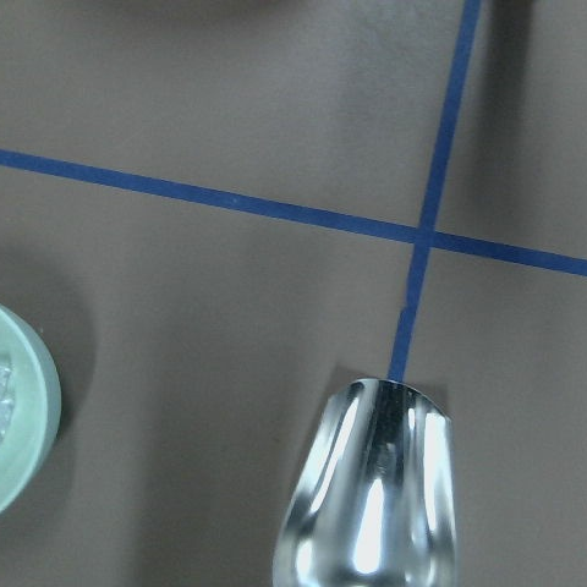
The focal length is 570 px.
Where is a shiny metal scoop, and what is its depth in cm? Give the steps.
Pixel: (368, 522)
Endpoints: (299, 483), (451, 483)
Size in the image = 451 - 299 = 152 px
Physical size ≈ 8.8 cm
Distance = focal length × physical size / size in the image = 570 × 8.8 / 152 = 33.0 cm
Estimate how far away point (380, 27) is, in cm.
35.0
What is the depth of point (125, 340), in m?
0.35
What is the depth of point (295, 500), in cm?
31.9
